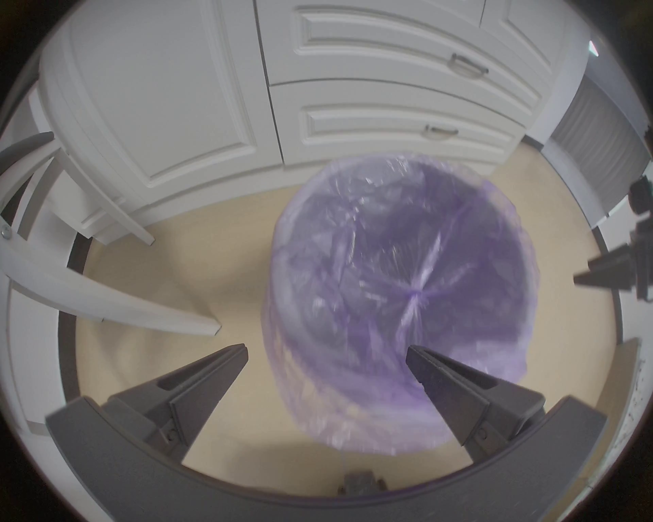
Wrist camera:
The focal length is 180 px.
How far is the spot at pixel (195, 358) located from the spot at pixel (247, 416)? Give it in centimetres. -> That's roughly 16.1 cm.
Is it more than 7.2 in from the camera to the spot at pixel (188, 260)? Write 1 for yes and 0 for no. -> 1
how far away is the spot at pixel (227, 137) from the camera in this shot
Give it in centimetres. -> I'd say 28.0 cm.
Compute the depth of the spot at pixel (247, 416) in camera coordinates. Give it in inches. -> Looks like 9.8 in.
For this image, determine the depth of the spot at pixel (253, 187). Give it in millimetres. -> 428 mm from the camera.
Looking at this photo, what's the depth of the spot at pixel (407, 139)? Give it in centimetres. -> The camera is 35.9 cm from the spot at pixel (407, 139).
